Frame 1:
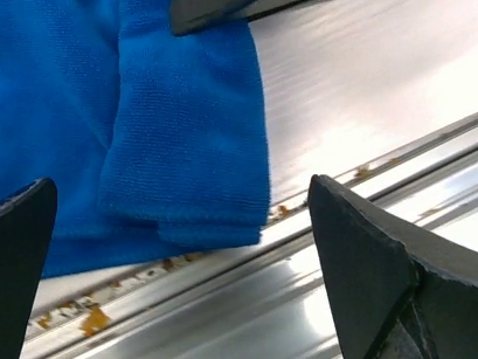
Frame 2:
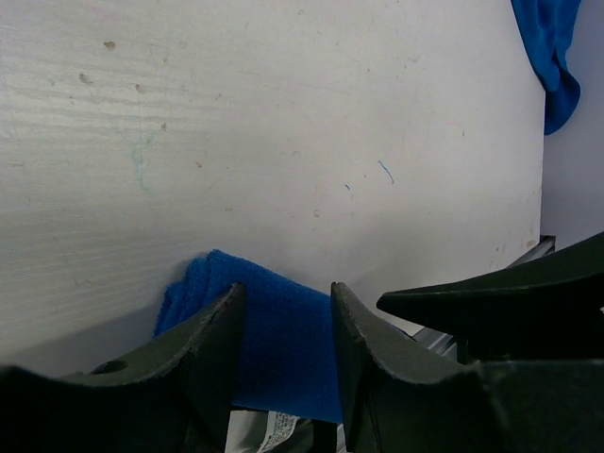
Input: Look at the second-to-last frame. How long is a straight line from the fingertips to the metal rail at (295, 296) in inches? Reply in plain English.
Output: Distance from the fingertips to the metal rail at (295, 296): 3.3 inches.
